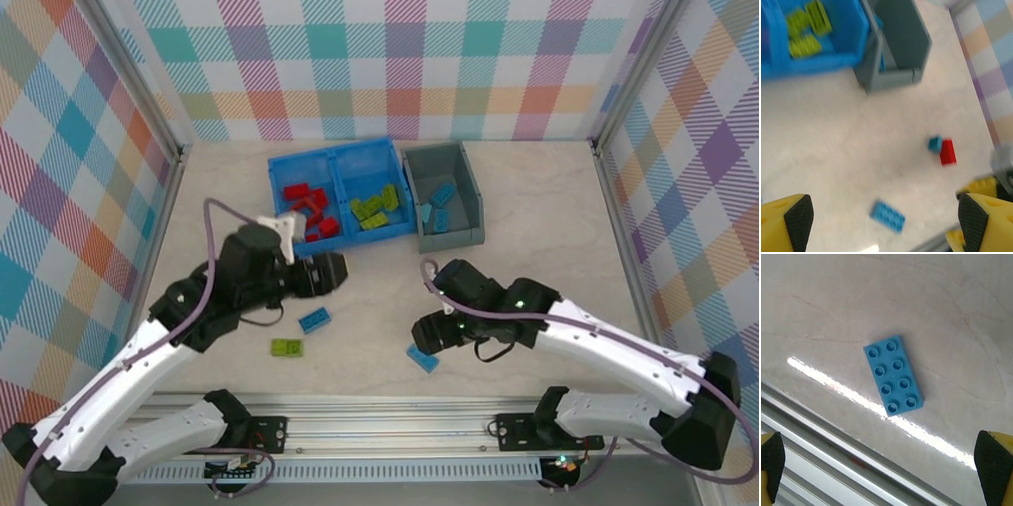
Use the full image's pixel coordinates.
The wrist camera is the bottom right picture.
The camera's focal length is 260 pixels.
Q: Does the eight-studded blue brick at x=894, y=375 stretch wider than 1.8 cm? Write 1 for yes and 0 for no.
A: 1
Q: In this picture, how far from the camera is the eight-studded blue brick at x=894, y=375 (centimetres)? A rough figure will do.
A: About 22 cm.
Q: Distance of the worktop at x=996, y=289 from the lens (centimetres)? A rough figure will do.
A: About 21 cm.
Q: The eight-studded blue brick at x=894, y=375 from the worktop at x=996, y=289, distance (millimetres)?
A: About 109 mm.
